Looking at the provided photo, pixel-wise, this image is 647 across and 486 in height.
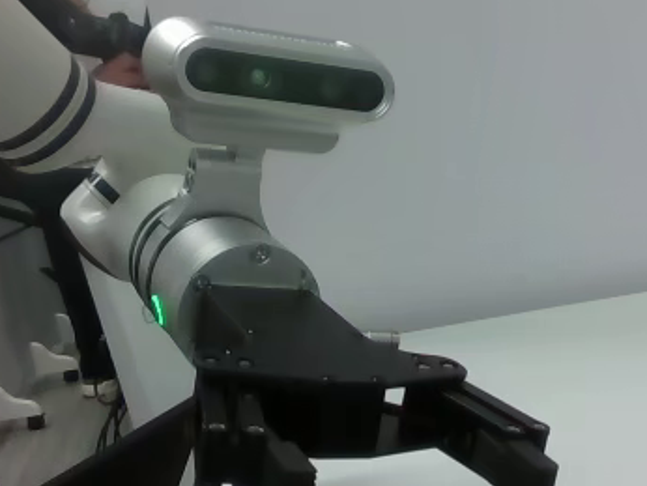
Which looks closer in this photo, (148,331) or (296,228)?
(296,228)

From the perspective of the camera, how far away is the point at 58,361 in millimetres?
3184

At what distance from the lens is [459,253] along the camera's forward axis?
0.865 metres

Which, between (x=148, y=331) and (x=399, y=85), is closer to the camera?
(x=399, y=85)

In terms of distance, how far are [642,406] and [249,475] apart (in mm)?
339

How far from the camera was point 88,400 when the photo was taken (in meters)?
3.031

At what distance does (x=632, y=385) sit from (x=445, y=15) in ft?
1.036

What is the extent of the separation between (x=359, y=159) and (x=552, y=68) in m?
0.158

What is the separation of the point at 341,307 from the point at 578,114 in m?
0.231

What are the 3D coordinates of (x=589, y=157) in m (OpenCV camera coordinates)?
(0.202, -0.064, 0.855)

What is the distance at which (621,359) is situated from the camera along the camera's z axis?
70.8 centimetres

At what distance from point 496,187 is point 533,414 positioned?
255 millimetres

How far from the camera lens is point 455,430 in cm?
41.4

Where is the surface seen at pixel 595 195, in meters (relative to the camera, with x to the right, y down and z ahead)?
(0.208, -0.036, 0.861)

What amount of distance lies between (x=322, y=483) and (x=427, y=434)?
0.615ft

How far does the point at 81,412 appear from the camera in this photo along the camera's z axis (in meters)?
2.949

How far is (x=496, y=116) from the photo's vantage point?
84.5cm

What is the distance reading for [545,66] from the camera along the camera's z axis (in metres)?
0.839

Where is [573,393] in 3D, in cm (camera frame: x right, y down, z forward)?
(14.8, 8.9, 66.7)

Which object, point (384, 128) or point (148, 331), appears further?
point (148, 331)

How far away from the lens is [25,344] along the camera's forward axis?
3.040 metres
